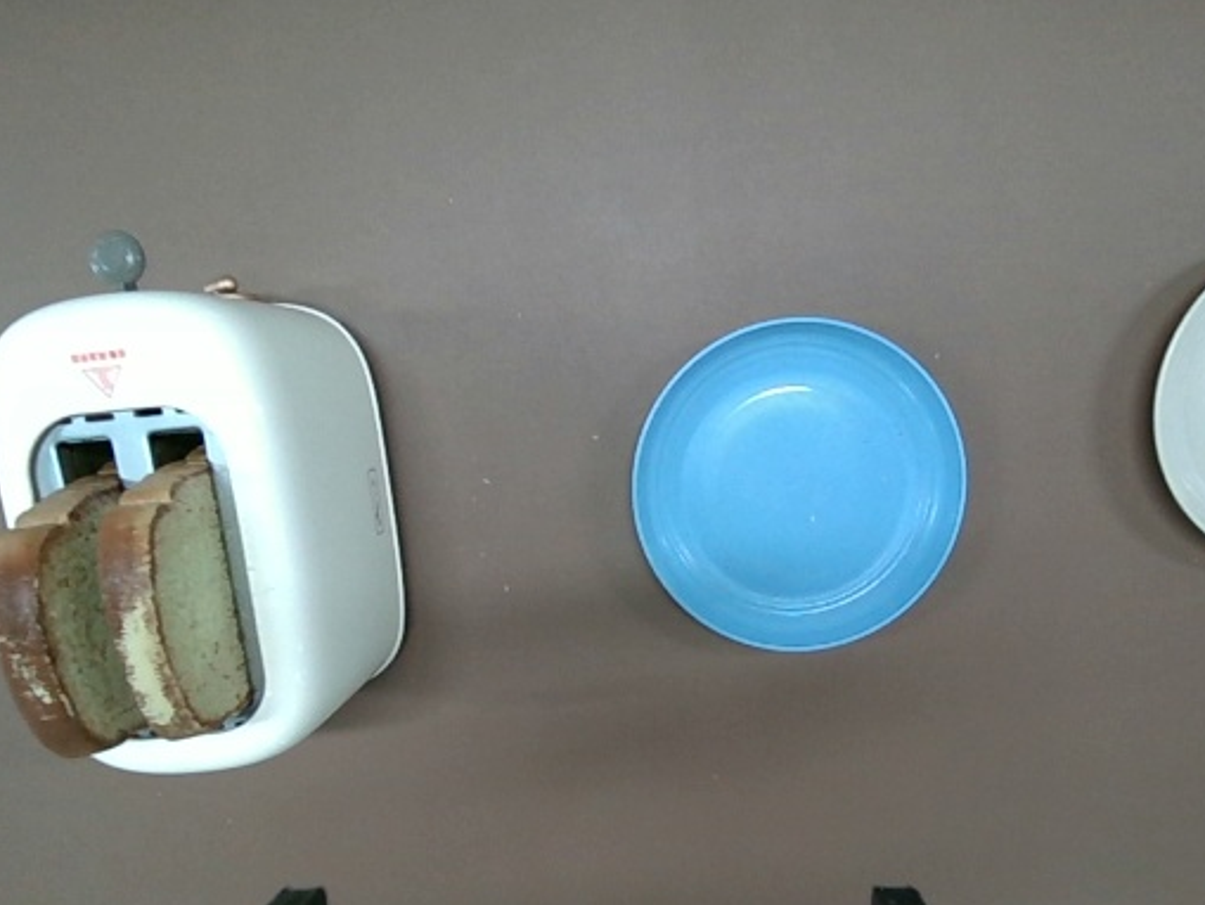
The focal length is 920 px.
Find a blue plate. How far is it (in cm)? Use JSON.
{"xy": [798, 467], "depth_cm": 56.2}
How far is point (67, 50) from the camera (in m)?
0.52
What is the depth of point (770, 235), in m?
0.54
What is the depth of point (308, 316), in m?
0.52
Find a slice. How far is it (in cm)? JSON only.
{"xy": [50, 633], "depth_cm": 35.0}
